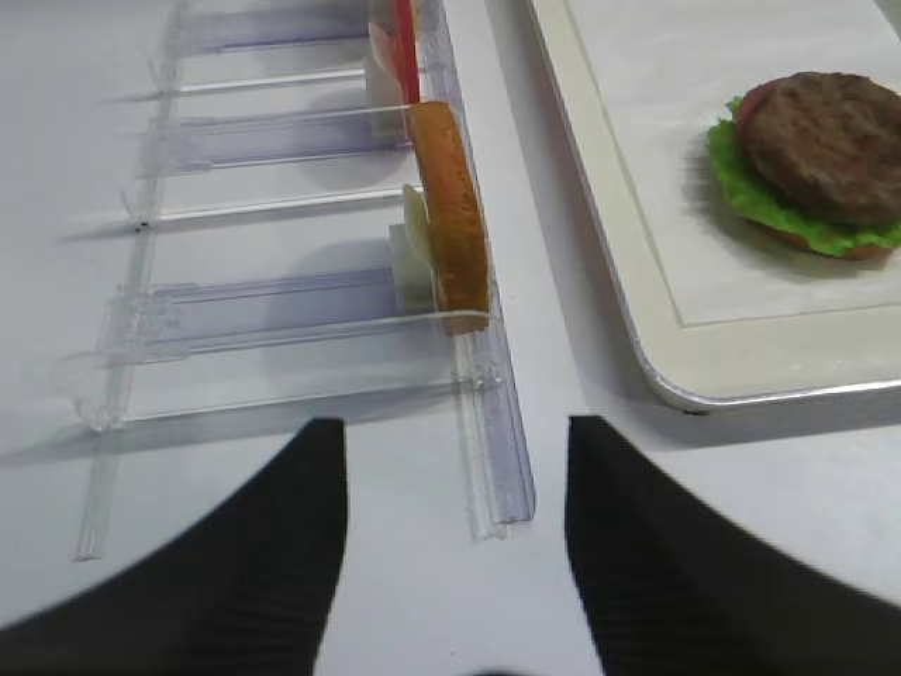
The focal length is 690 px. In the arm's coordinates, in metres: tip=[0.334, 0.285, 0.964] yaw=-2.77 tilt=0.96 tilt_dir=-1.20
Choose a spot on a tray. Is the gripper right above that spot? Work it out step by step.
Tray: at (718, 365)
Where the gripper would land: (452, 623)
Gap right in the picture ≈ 0.121 m
Gap up in the picture ≈ 0.106 m
Picture right, in the arm's axes = (cos(yaw), sin(yaw)) = (cos(-2.77), sin(-2.77)) = (-0.932, -0.363)
Picture up, in the arm's axes = (-sin(yaw), cos(yaw)) = (0.363, -0.932)
Move = gap right × picture right + gap up × picture up = 0.121 × (-0.932, -0.363) + 0.106 × (0.363, -0.932) = (-0.074, -0.143) m
New position = tip + move = (0.334, 0.285) + (-0.074, -0.143) = (0.260, 0.142) m
Distance to move = √((-0.074)² + (-0.143)²) = 0.161 m
Lined up (within 0.02 m)? 0.161 ≥ 0.02, so no
